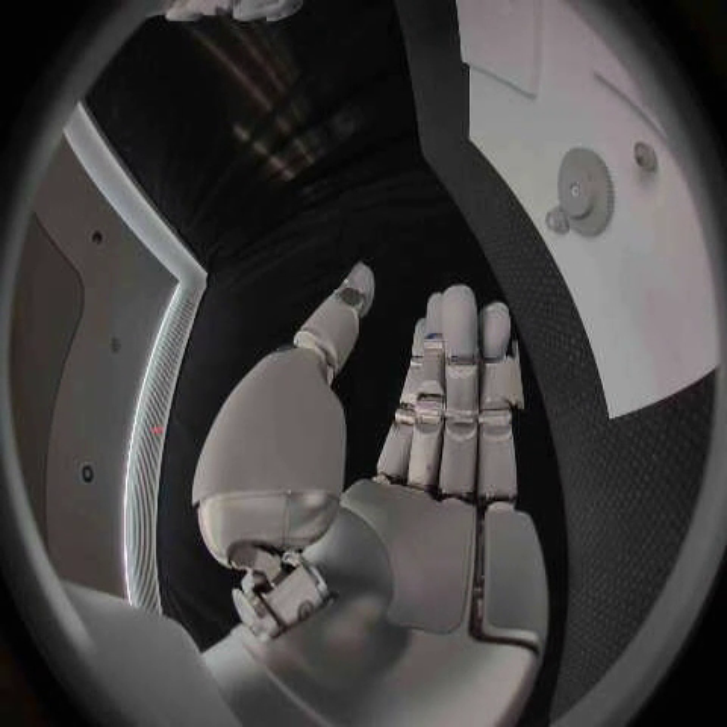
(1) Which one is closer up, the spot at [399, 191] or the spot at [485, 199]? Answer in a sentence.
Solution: The nearer to the camera, of the spot at [399, 191] and the spot at [485, 199], is the spot at [485, 199].
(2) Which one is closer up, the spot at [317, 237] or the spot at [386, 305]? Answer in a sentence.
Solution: The nearer to the camera, of the spot at [317, 237] and the spot at [386, 305], is the spot at [386, 305].
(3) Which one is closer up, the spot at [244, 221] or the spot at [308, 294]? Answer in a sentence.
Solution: The nearer to the camera, of the spot at [244, 221] and the spot at [308, 294], is the spot at [308, 294].
